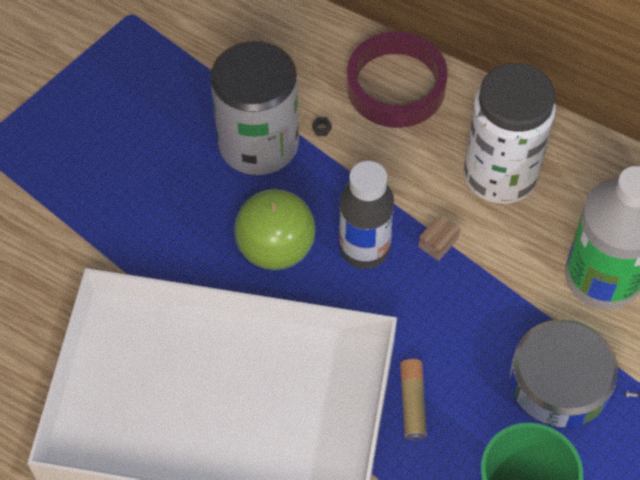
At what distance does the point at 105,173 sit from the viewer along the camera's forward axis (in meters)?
1.265

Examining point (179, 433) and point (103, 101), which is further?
point (103, 101)

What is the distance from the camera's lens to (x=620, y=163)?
1270 millimetres

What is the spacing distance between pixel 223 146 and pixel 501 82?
0.258 meters

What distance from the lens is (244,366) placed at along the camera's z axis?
3.830 ft

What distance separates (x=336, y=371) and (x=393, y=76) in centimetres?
31.1

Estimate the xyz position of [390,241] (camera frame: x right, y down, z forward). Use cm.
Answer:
(6.1, 0.1, 120.7)

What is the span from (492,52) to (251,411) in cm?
78.3

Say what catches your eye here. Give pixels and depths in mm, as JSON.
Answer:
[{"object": "can", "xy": [256, 107], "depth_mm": 1169}]

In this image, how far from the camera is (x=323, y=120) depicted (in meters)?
1.285

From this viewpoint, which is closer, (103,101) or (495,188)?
(495,188)

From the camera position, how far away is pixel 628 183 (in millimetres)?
1080

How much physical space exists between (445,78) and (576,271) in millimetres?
231

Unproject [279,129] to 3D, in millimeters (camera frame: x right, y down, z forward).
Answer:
(-35, -96, 1206)

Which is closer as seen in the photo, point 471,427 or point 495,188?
point 471,427

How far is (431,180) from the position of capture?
126.1 centimetres

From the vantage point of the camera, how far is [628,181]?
1081mm

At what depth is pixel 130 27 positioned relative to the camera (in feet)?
4.416
